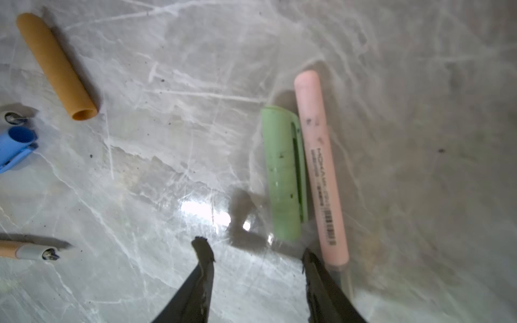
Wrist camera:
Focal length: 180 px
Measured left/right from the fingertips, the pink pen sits three centimetres right.
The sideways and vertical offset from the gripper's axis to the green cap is one centimetre right and five centimetres up.
